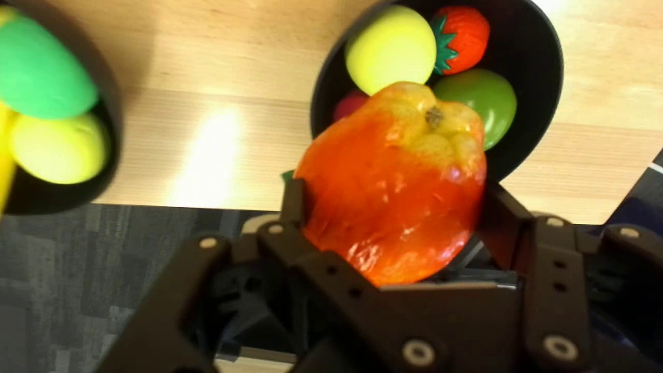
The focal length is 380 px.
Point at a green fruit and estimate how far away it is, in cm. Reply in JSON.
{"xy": [484, 98], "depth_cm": 26.4}
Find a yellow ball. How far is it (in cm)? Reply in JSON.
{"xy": [389, 52], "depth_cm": 23.6}
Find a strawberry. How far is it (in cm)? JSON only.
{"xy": [466, 39], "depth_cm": 25.3}
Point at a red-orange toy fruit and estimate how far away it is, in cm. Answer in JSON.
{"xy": [394, 191], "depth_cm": 13.1}
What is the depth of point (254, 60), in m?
0.293
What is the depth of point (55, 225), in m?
1.549
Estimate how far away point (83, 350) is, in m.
2.128
